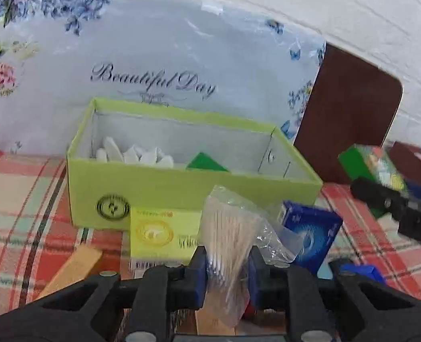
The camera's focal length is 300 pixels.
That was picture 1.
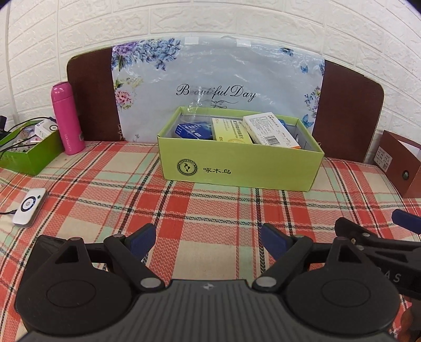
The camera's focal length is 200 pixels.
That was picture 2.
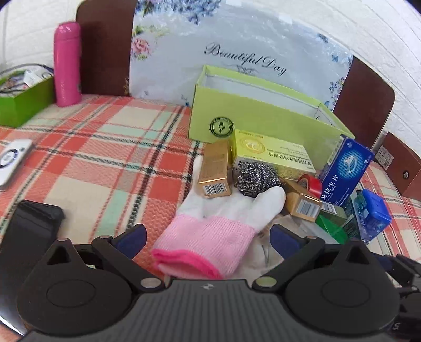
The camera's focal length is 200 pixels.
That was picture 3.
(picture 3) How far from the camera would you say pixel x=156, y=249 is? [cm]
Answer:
14.6
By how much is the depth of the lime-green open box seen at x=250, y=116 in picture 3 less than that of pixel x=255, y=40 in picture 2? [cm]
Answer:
6.8
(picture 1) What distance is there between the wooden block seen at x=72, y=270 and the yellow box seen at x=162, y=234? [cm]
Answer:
9.3
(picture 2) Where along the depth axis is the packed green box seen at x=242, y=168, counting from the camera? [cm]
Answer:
32.1
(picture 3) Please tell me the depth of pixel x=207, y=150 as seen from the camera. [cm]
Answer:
24.9
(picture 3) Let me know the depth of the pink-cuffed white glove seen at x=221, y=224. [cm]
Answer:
16.1
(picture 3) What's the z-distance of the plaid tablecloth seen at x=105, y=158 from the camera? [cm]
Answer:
23.6
